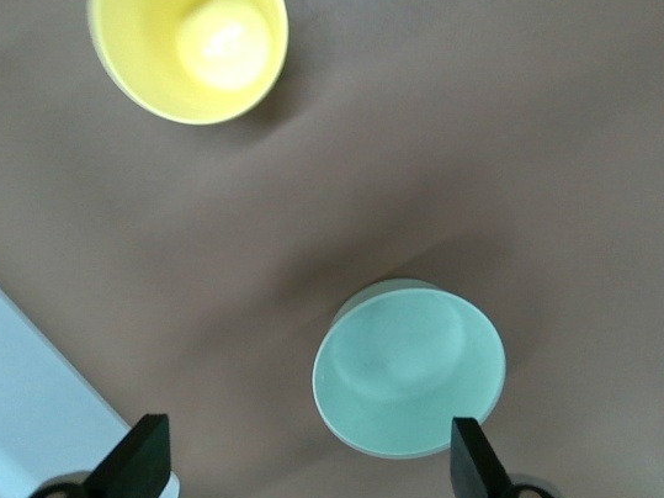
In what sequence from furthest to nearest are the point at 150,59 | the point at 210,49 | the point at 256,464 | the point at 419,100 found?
the point at 256,464 → the point at 419,100 → the point at 210,49 → the point at 150,59

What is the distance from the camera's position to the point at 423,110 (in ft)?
0.936

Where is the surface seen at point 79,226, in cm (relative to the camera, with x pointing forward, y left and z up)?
(29.9, 15.7, 1.4)

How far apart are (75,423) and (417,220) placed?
251mm

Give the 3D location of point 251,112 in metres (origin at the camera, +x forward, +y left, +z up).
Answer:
(0.280, 0.047, 0.080)

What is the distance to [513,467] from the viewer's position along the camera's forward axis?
0.392m

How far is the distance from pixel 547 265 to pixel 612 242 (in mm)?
47

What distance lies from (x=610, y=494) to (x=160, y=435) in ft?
1.405

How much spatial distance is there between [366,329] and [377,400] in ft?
0.196

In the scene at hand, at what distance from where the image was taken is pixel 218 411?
0.355 meters

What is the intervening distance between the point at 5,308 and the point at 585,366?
1.337ft

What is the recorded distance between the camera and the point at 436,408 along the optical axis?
34.9cm

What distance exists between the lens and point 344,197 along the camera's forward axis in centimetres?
30.2

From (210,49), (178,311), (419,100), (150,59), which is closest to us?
(150,59)

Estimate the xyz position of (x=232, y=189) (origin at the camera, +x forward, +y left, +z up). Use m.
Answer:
(0.296, 0.062, 0.037)

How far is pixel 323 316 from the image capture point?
1.087 ft

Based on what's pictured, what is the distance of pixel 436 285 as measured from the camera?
32.8cm

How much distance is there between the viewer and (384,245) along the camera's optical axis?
316 mm

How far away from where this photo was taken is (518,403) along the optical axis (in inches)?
14.52

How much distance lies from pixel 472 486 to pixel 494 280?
22.5 centimetres

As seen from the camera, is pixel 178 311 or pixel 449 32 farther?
pixel 178 311

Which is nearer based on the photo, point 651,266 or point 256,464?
point 651,266

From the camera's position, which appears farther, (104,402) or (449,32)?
(104,402)
